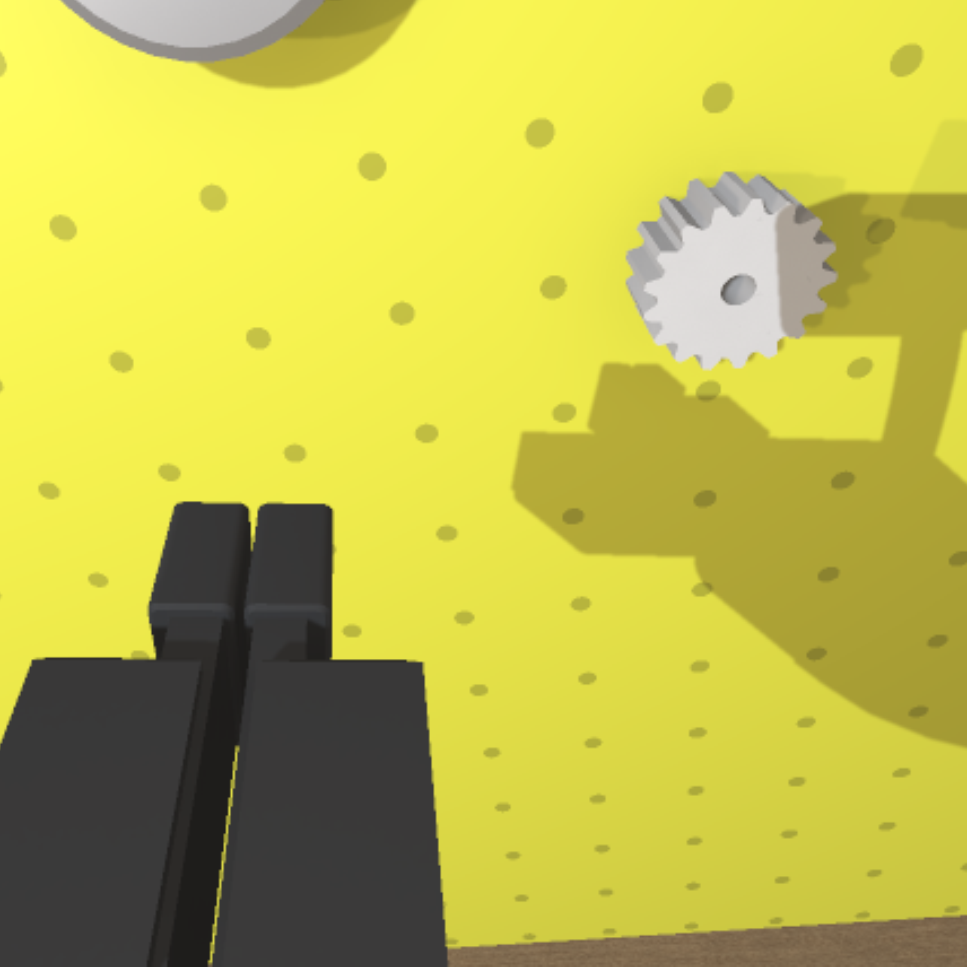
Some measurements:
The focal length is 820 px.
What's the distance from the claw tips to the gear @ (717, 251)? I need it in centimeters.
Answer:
approximately 18.4 centimeters
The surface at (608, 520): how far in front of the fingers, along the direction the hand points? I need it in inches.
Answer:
approximately 6.4 inches
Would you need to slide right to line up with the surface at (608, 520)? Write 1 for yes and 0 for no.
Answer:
1
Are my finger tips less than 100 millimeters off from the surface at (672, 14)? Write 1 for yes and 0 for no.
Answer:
0
